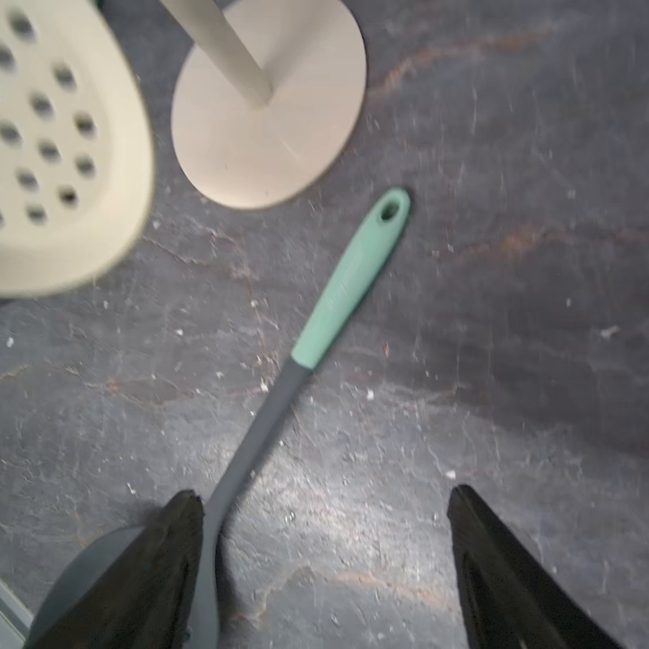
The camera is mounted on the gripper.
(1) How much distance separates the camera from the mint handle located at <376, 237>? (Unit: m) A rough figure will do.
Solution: 0.19 m
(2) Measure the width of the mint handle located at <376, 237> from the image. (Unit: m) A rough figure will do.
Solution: 0.02 m
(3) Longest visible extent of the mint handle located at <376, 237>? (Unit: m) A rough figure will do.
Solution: 0.10 m
